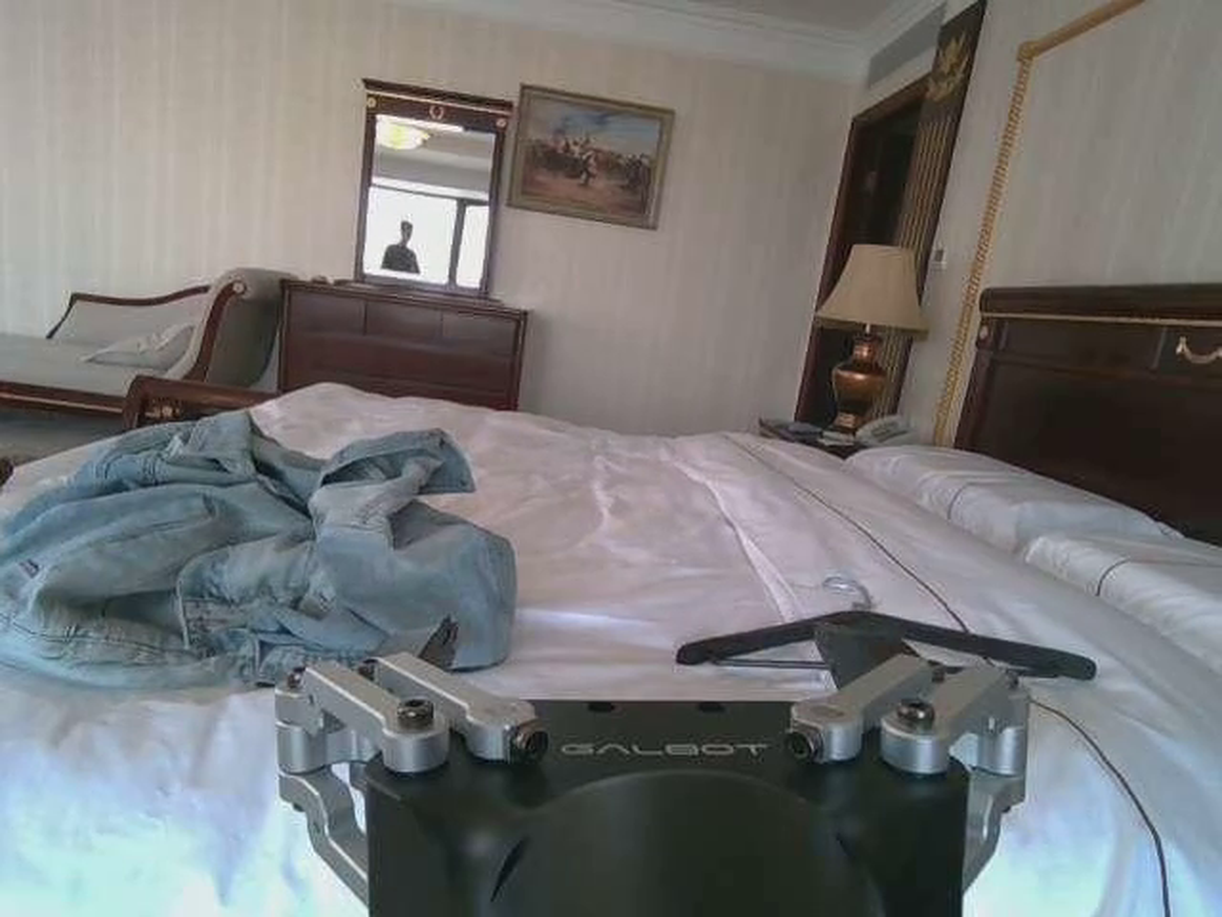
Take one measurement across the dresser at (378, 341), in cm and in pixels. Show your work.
Actual size: about 115.6 cm
Opposite edges: (283, 334), (522, 353)
Apparent size = sqrt((522 - 283)^2 + (353 - 334)^2) = 240 px
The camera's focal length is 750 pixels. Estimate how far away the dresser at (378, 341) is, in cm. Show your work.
Depth = focal length * actual size / apparent size = 750 * 115.6 / 240 = 361.2 cm
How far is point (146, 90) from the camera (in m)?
3.789
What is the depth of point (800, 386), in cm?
435.5
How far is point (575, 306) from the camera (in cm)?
419.3
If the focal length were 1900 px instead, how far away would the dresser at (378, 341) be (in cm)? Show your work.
Depth = focal length * actual size / apparent size = 1900 * 115.6 / 240 = 915.2 cm
